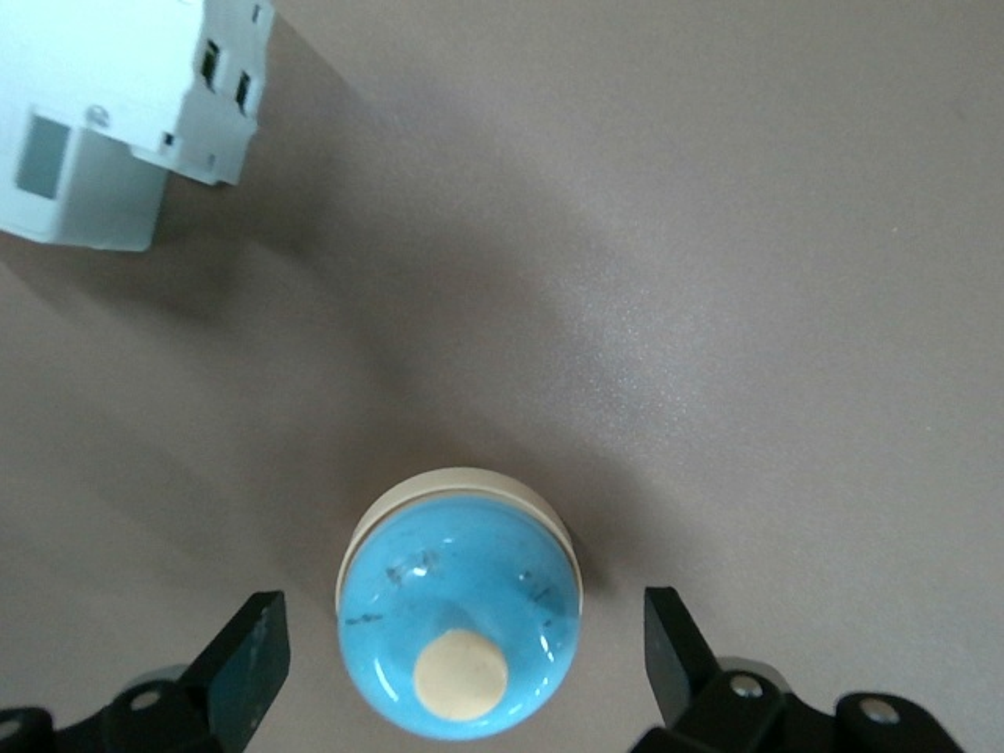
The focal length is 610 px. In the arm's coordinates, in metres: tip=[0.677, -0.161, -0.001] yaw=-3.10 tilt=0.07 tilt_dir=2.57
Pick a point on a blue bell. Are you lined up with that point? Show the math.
Blue bell: at (461, 625)
Spot straight below the gripper: (465, 599)
Gap right in the image: about 0.000 m
Gap up in the image: about 0.014 m (measured in the arm's xy plane; from this camera angle, the point appears below the landing spot)
Image right, in the arm's axes = (cos(yaw), sin(yaw)) = (cos(-3.10), sin(-3.10)) = (-0.999, -0.042)
Image up, in the arm's axes = (-sin(yaw), cos(yaw)) = (0.042, -0.999)
Move = gap right * image right + gap up * image up = 0.000 * (-0.999, -0.042) + 0.014 * (0.042, -0.999) = (0.001, -0.014) m
Target = tip + move = (0.677, -0.161) + (0.001, -0.014) = (0.678, -0.175) m
Distance to move = sqrt(0.001^2 + (-0.014)^2) = 0.014 m
Lined up (within 0.02 m)? 0.014 < 0.02, so yes
